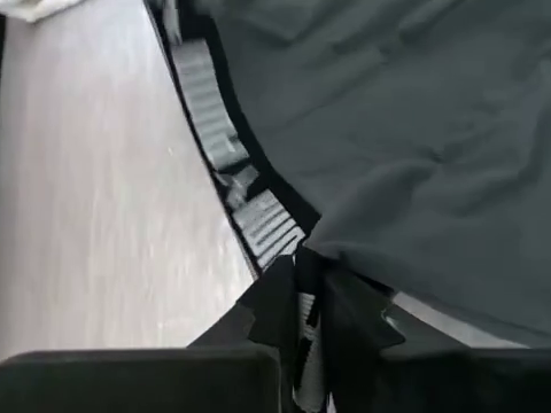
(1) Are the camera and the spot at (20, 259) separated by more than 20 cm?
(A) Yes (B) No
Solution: (A)
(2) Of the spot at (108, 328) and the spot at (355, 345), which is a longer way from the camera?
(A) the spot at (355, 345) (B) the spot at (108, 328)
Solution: (B)
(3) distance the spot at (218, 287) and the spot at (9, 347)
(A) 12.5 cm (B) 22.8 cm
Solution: (B)
